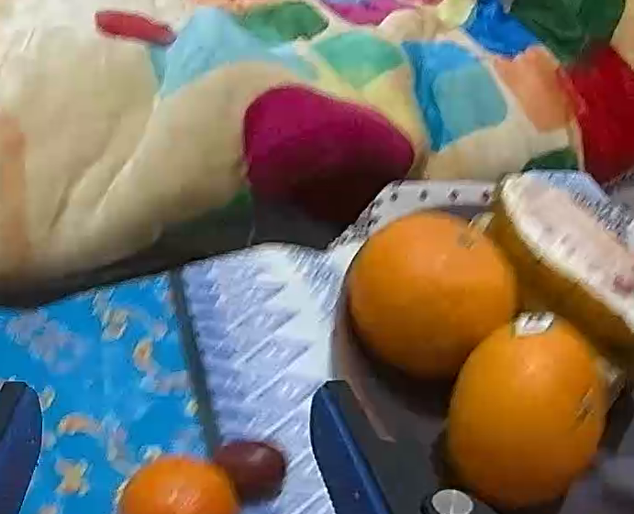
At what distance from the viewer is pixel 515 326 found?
0.179 m

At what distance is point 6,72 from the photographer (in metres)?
0.396

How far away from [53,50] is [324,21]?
0.988 feet

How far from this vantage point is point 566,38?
647 millimetres

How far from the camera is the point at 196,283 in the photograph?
254 mm

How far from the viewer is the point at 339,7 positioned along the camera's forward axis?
64.3 centimetres

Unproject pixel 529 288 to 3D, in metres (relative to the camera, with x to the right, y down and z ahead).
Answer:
(0.088, 0.012, 0.218)

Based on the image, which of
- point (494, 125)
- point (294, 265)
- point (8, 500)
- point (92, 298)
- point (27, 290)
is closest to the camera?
point (8, 500)

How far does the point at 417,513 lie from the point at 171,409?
0.148 meters

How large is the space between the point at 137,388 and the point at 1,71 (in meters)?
0.336

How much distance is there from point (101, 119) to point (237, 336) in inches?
10.01

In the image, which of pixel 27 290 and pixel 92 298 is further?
pixel 27 290

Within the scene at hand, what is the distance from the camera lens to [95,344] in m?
0.214

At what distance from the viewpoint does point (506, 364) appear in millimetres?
168

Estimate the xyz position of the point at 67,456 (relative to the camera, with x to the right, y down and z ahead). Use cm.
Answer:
(-8.5, 7.2, 17.7)

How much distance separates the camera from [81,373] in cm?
20.4

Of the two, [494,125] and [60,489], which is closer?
[60,489]
